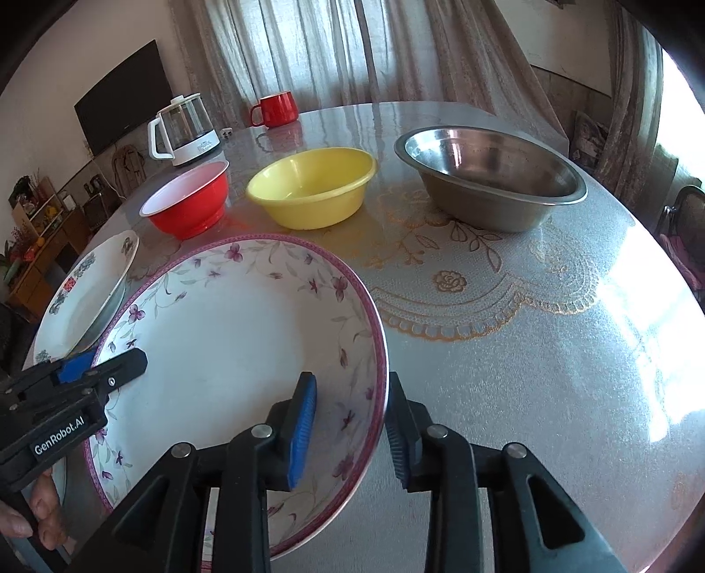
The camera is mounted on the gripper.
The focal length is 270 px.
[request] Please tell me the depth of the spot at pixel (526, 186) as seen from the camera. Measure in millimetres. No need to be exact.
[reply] 198
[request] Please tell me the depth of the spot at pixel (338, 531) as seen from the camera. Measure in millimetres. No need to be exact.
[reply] 89
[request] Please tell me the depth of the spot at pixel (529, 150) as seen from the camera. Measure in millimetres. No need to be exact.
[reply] 188
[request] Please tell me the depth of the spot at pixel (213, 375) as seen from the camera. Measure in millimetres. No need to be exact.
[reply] 144
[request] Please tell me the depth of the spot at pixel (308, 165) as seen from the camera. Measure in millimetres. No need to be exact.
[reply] 248
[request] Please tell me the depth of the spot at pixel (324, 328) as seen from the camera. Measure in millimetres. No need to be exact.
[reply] 145
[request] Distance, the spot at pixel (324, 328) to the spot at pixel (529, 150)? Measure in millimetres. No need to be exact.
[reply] 257
